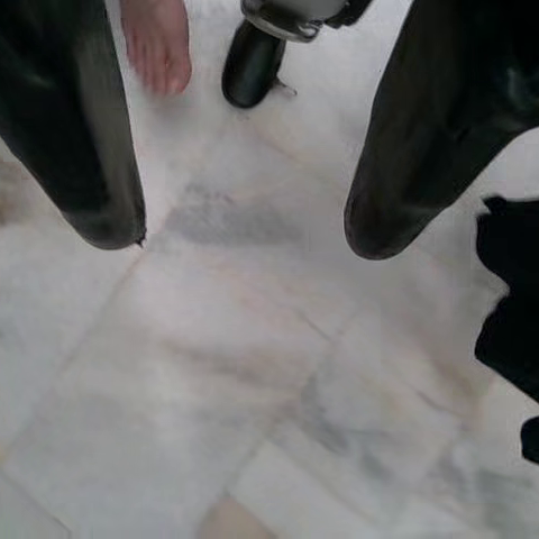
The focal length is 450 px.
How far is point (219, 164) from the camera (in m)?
0.625
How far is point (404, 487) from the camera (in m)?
0.707
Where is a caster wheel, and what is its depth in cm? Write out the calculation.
Position in the image: (255, 55)
Edge pixels: (226, 59), (277, 75)
Size in the image = sqrt((277 - 226)^2 + (75 - 59)^2) = 53 px
Actual size: about 7.0 cm
Distance from the camera = focal length * actual size / size in the image = 450 * 7.0 / 53 = 59.4 cm
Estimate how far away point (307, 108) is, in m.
0.627
